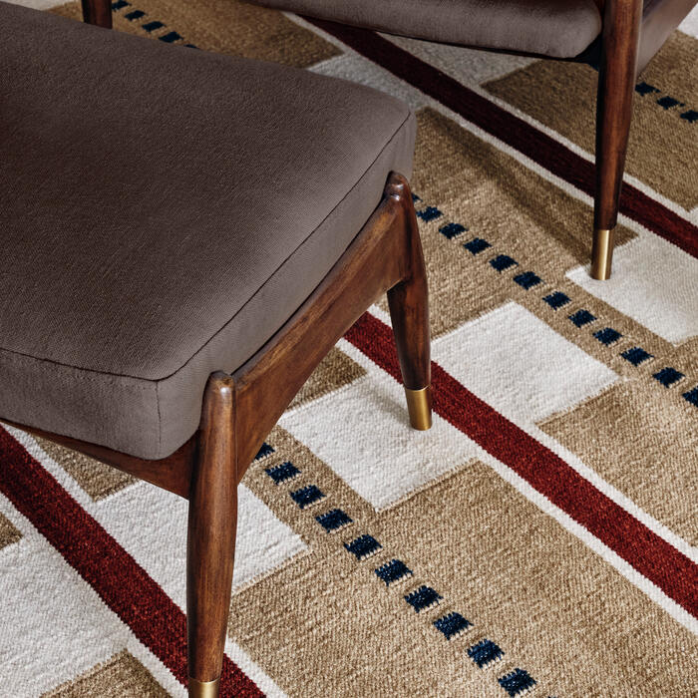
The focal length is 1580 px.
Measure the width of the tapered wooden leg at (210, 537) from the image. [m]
0.04 meters

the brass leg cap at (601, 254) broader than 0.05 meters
no

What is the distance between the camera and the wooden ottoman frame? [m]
1.28 meters

